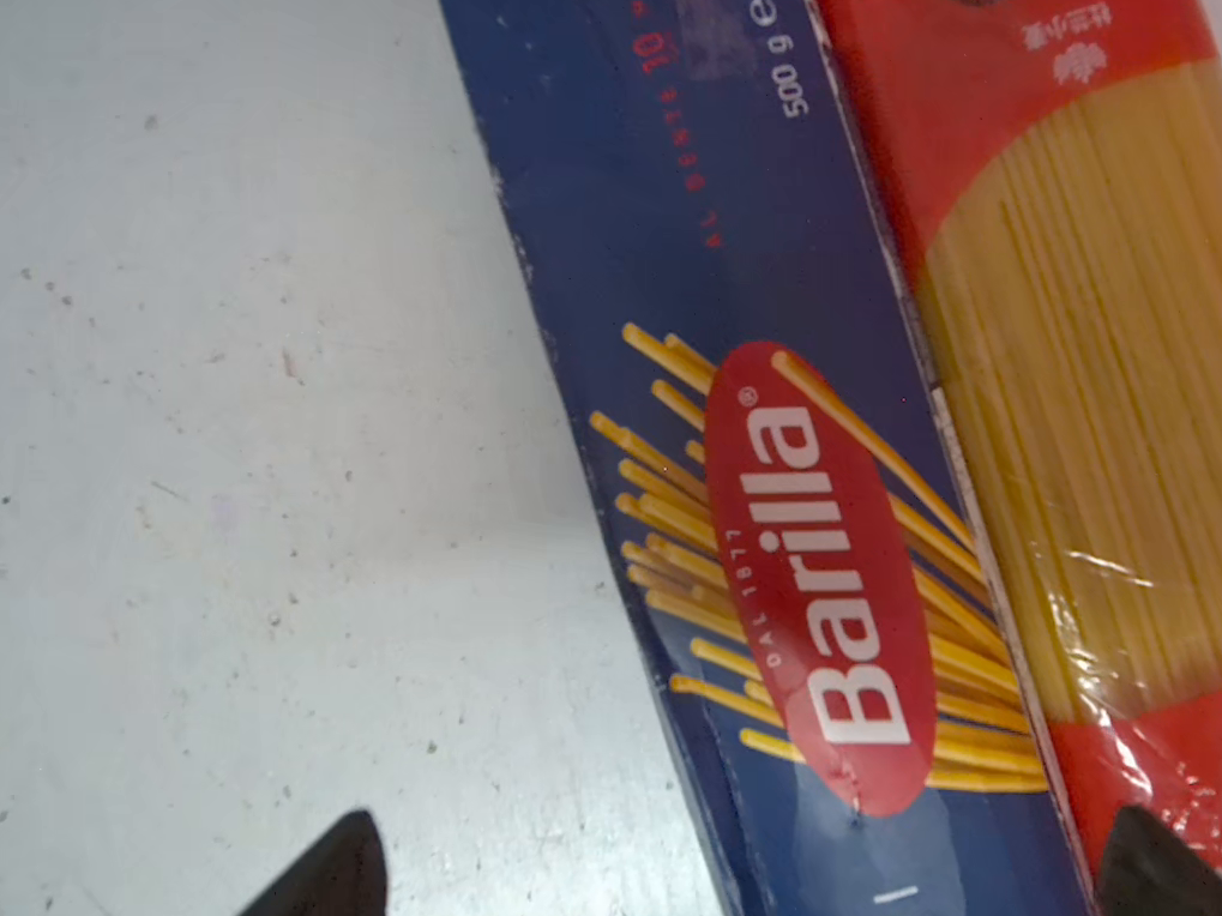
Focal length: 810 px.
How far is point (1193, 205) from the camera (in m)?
0.162
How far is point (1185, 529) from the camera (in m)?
0.158
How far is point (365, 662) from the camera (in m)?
0.185
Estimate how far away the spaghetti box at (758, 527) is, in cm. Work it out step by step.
Actual size ≈ 7.0 cm
Opposite edges: (613, 573), (963, 465)
Size in pixels = √((963 − 613)² + (573 − 465)²) = 366 px
Depth = focal length × actual size ÷ size in pixels = 810 × 7.0 ÷ 366 = 15.5 cm
